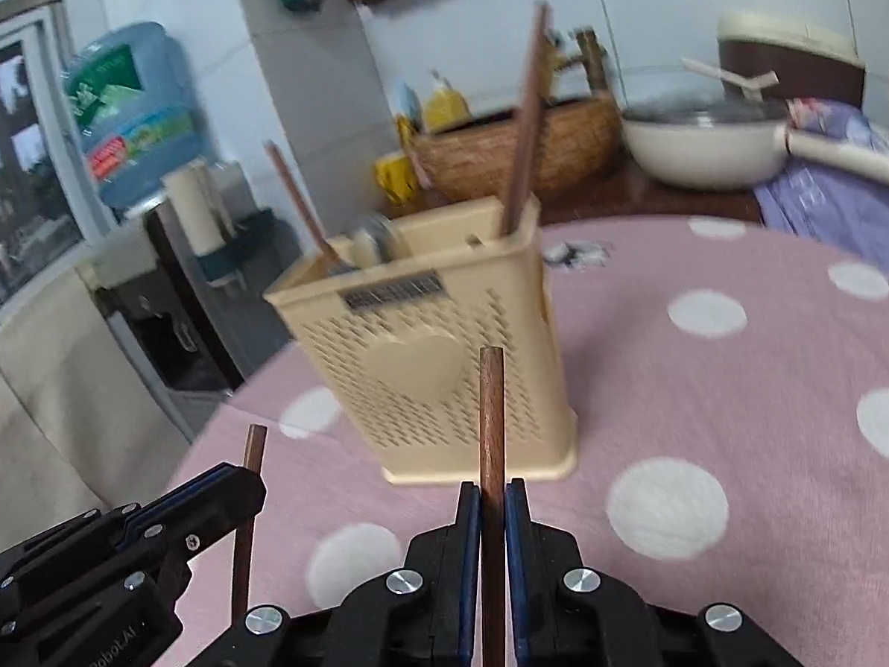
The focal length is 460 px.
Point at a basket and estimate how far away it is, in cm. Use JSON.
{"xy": [393, 336], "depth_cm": 22.4}
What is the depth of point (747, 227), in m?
0.474
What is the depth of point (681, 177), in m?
0.589
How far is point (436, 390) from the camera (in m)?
0.244
